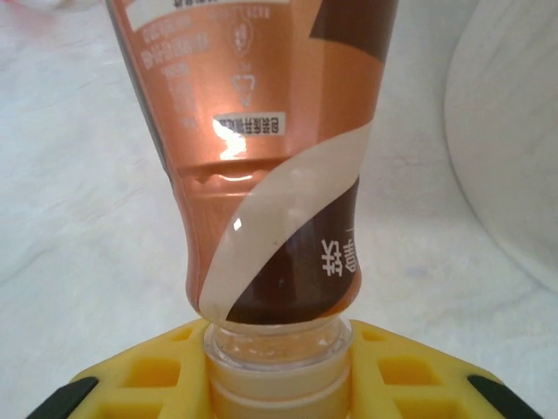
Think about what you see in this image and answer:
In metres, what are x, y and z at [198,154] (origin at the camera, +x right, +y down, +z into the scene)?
(-0.013, -0.010, 0.060)

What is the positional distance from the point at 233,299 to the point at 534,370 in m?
0.177

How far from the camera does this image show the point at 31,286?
19.8 cm

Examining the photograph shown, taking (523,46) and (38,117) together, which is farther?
(38,117)

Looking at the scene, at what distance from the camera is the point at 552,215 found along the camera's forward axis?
0.122 meters

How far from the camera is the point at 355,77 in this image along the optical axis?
60mm

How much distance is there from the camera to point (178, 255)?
0.191m

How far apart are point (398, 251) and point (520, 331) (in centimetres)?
6.8

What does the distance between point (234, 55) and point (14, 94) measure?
9.38 inches

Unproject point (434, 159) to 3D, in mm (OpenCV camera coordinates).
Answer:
(87, -28, 185)

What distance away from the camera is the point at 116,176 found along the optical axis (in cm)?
20.3

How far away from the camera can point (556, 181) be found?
0.111m

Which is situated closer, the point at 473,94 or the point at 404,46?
the point at 473,94

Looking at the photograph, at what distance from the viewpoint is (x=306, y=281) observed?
0.209ft

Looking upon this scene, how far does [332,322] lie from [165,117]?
5.1cm

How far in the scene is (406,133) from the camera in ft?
0.620

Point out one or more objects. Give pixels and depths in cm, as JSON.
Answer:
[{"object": "copper-labelled bottle", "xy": [279, 175], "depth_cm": 6.0}]
